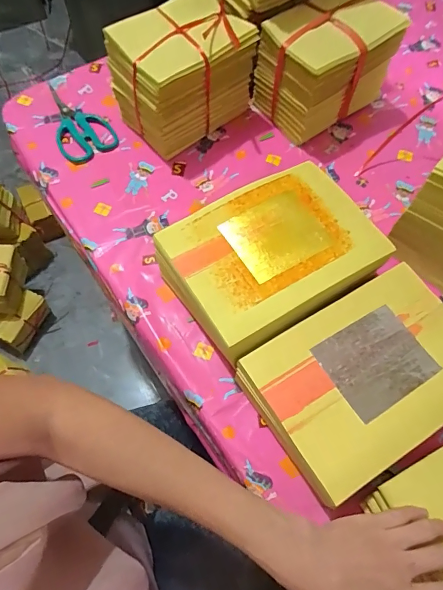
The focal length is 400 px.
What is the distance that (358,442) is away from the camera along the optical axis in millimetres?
381

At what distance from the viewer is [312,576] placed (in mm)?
288

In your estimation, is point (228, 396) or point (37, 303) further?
point (37, 303)

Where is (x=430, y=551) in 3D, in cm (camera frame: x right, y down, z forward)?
(17.2, 21.1, 32.3)

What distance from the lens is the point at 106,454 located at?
0.31m

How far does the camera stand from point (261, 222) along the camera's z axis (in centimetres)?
46.8

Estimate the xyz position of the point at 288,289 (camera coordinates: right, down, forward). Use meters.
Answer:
(0.071, -0.005, 0.430)

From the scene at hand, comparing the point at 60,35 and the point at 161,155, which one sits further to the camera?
the point at 60,35

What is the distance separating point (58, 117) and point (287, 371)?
0.51 m

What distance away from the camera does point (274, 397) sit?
39.5cm

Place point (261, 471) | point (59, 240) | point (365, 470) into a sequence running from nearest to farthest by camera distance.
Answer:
point (365, 470) → point (261, 471) → point (59, 240)

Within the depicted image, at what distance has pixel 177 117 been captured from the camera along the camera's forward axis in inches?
21.34

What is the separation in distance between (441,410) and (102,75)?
68.1 centimetres

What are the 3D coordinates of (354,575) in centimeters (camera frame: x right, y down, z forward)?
(10.0, 21.3, 29.6)

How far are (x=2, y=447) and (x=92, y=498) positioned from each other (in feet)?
0.79

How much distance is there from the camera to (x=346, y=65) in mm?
526

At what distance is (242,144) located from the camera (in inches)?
24.21

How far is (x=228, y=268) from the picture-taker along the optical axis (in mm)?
442

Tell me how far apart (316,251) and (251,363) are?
0.15 m

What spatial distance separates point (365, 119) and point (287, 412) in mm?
490

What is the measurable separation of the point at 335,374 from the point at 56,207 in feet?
1.44

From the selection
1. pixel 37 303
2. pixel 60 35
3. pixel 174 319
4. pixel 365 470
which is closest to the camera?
pixel 365 470
